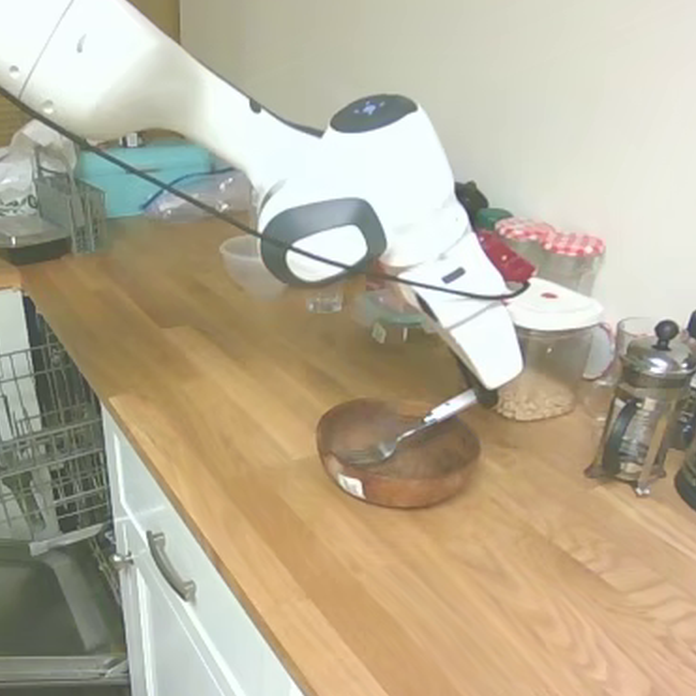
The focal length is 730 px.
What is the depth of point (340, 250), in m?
0.615
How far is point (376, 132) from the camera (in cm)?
57.0
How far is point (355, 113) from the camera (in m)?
0.588
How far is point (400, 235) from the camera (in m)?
0.624
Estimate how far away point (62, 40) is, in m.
0.512
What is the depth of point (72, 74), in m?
0.524
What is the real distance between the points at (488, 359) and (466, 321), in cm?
3.9
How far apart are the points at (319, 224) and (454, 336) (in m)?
0.154
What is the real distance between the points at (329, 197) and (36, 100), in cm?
24.0
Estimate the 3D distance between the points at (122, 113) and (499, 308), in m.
0.348
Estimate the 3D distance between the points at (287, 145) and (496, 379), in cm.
29.2
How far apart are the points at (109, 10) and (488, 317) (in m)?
0.383
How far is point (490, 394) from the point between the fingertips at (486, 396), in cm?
1.4
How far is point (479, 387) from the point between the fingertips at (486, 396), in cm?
3.4
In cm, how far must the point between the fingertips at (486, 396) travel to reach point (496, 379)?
14.7
